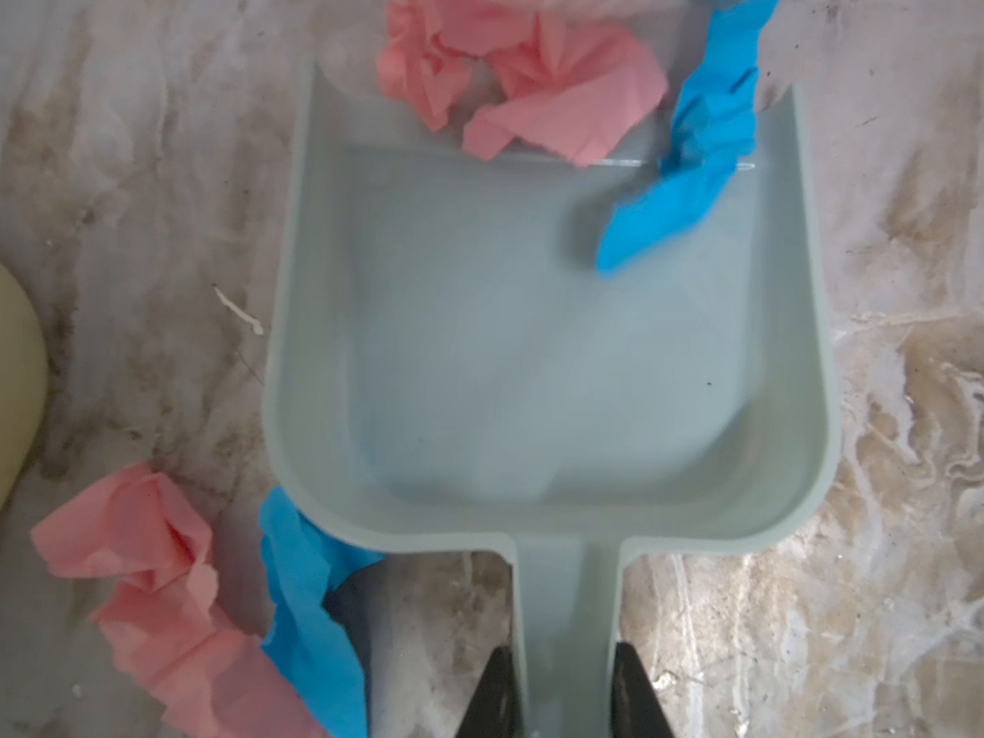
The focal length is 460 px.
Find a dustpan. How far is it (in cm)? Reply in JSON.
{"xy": [509, 403], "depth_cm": 12.3}
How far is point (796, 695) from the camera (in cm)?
12.9
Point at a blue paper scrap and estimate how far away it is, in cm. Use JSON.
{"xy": [713, 128], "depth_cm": 12.0}
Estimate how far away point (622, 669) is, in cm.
8.4
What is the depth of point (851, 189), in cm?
13.1
